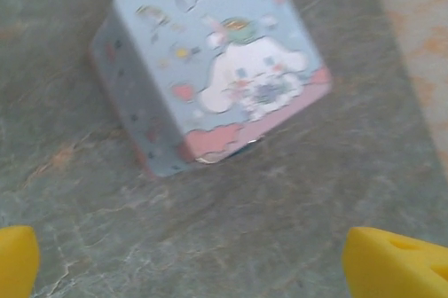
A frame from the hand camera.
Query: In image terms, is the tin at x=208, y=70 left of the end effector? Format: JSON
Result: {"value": false}
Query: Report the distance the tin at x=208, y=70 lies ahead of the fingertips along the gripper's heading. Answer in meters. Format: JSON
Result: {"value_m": 0.161}
